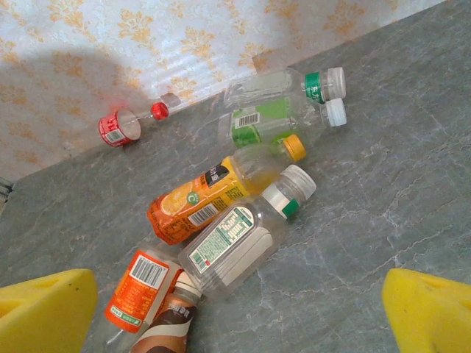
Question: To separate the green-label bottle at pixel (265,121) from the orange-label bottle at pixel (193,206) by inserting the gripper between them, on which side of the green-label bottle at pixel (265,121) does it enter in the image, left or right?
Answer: left

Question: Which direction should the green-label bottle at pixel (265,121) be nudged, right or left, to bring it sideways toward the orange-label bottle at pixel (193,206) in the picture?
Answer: left

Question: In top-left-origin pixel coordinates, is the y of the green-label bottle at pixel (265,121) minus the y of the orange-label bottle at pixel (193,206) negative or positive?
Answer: negative

